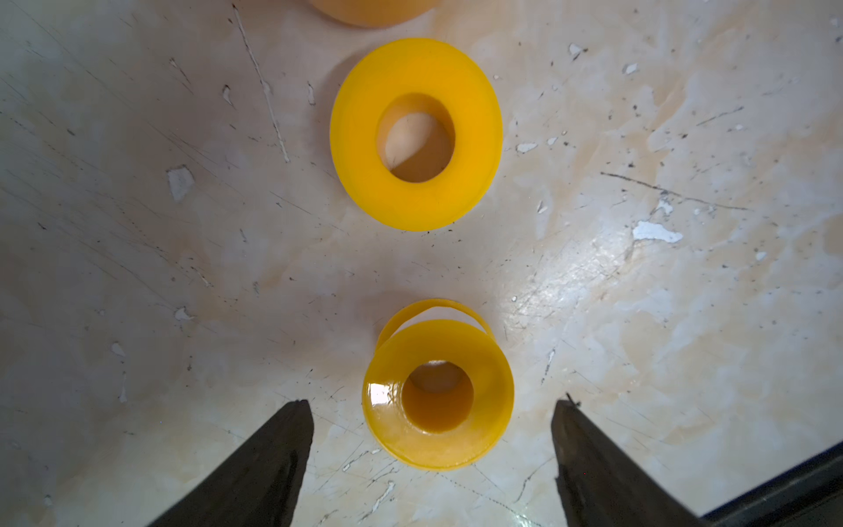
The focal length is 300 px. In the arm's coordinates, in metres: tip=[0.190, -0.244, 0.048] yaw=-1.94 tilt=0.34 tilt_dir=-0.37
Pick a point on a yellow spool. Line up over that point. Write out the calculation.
Yellow spool: pixel (437, 431)
Spot straight below the gripper: (424, 365)
Gap right in the picture ~ 0.005 m
Gap up in the picture ~ -0.013 m
Picture right, in the arm's axes = (cos(yaw), sin(yaw)) = (cos(-1.94), sin(-1.94)) = (-0.361, -0.933)
Picture up, in the arm's axes = (-sin(yaw), cos(yaw)) = (0.933, -0.361)
Move = gap right * picture right + gap up * picture up = 0.005 * (-0.361, -0.933) + (-0.013) * (0.933, -0.361) = (-0.014, 0.000) m
New position = tip + move = (0.190, -0.244) + (-0.014, 0.000) = (0.176, -0.244) m
Distance to move = sqrt((-0.014)**2 + 0.000**2) = 0.014 m
Lined up to begin with (within 0.02 m)? 0.014 < 0.02, so yes
